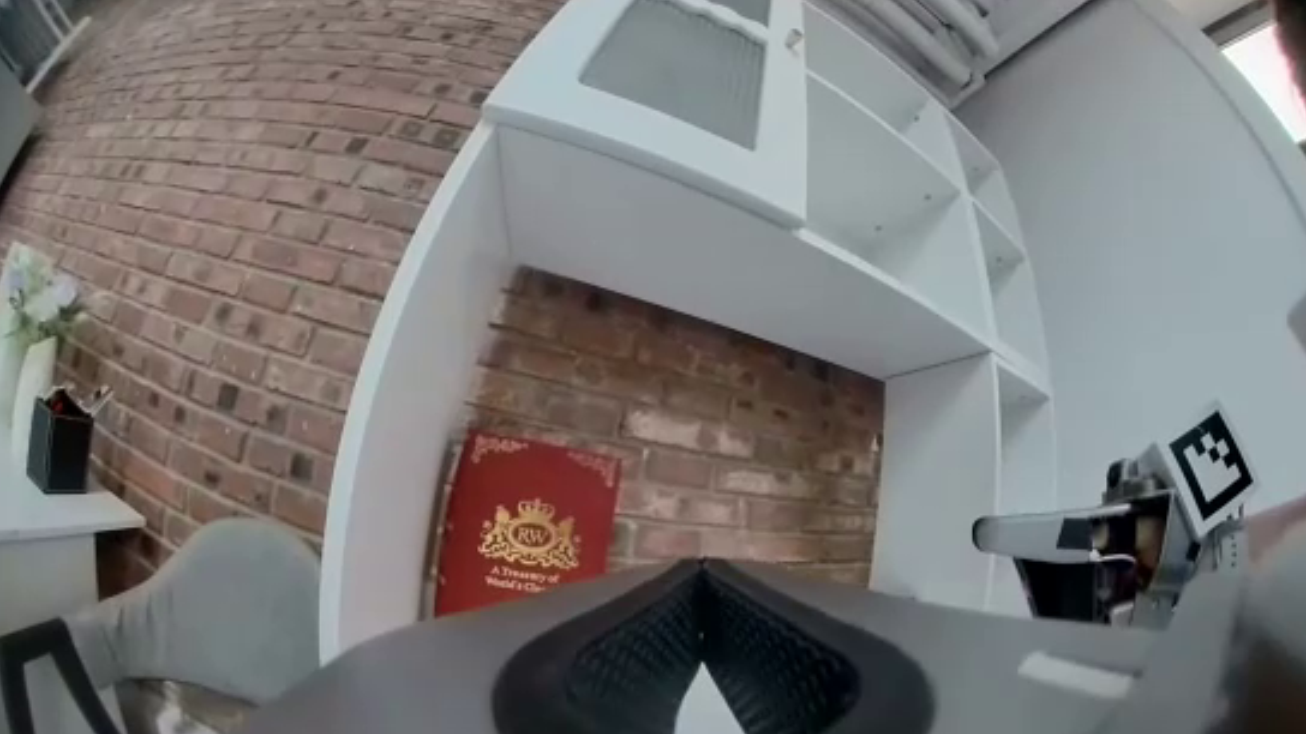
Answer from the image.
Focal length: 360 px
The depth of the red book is 35.0 centimetres.
